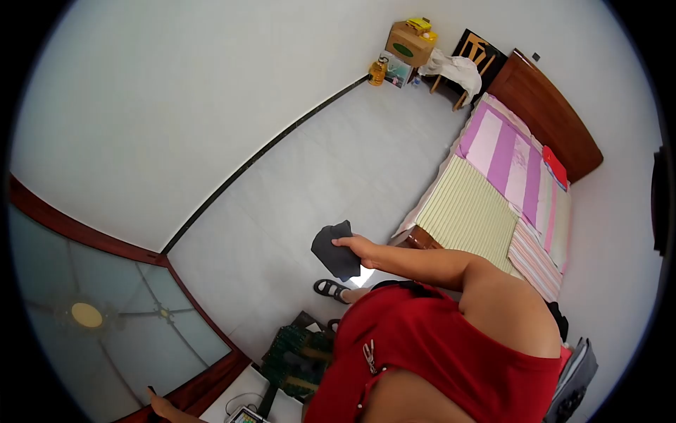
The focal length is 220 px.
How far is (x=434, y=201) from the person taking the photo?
4.210ft

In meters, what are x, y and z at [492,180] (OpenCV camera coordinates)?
(1.228, -0.154, 1.409)

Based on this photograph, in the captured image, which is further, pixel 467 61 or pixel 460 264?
pixel 467 61

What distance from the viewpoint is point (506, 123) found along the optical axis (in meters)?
1.742

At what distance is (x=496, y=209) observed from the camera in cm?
133.9

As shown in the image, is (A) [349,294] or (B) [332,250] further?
(A) [349,294]

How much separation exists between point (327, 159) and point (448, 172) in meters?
0.912

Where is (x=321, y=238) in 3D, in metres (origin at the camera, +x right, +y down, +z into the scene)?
(-0.046, 0.101, 0.557)

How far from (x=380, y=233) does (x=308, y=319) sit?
0.766 m

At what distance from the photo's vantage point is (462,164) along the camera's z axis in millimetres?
1443

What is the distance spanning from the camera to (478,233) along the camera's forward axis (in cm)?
125.6

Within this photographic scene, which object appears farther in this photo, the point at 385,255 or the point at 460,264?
the point at 385,255

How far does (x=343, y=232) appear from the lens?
52.8 centimetres

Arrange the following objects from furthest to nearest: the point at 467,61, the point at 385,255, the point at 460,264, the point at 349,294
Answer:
1. the point at 467,61
2. the point at 349,294
3. the point at 385,255
4. the point at 460,264

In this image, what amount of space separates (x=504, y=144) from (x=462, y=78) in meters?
0.813

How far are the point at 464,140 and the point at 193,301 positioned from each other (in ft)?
7.903

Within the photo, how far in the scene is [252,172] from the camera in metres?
1.569

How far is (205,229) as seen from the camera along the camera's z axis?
1370 millimetres

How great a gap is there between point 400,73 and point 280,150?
155.2cm

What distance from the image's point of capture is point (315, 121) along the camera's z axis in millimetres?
1814

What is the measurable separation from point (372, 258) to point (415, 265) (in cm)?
10.1

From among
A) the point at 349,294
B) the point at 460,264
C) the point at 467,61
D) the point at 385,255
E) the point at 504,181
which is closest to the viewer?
the point at 460,264

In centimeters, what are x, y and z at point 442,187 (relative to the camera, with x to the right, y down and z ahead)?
(69.6, -8.3, 132.7)
